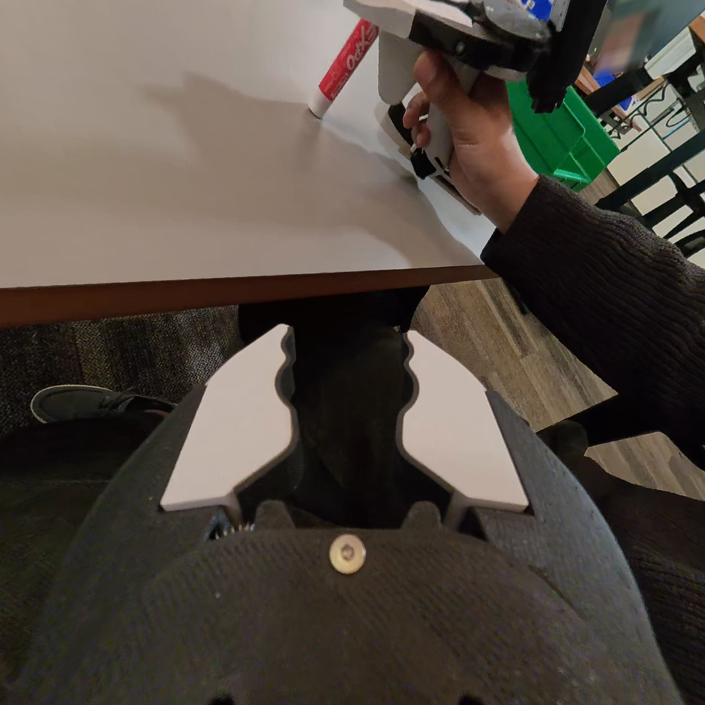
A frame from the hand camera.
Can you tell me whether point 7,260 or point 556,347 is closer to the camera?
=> Point 7,260
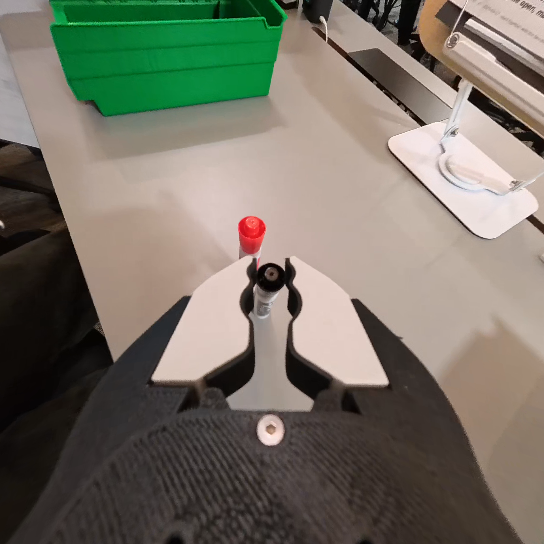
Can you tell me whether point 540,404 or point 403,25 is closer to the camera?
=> Point 540,404
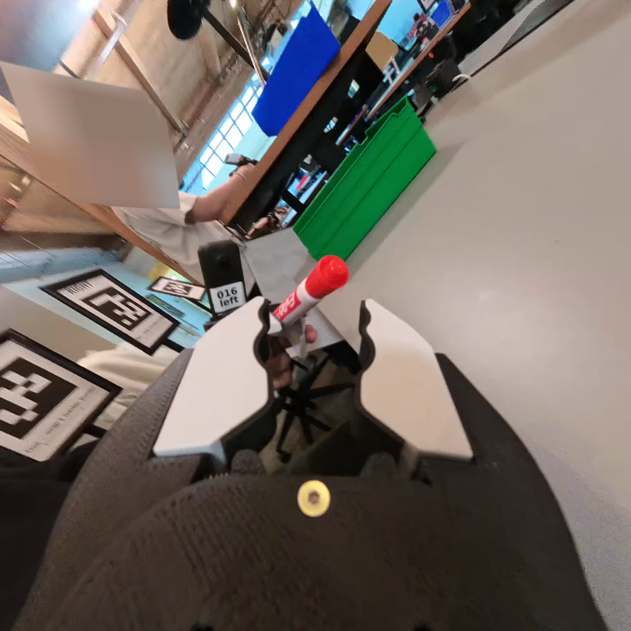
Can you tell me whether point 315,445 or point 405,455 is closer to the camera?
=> Point 405,455
